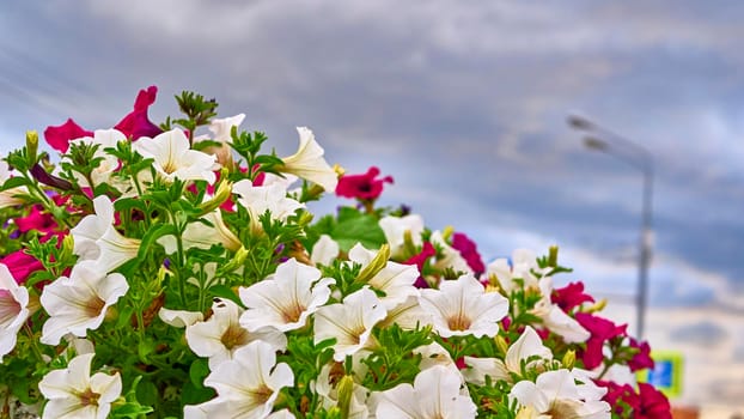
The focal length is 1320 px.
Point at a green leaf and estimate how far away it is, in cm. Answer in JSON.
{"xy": [357, 230], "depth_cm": 107.0}
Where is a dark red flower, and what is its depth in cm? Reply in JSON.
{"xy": [363, 184], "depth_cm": 121.0}
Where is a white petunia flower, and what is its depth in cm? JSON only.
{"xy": [227, 334], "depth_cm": 78.9}
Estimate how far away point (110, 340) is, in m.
0.80
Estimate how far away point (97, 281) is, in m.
0.78
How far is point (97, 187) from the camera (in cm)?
82.8
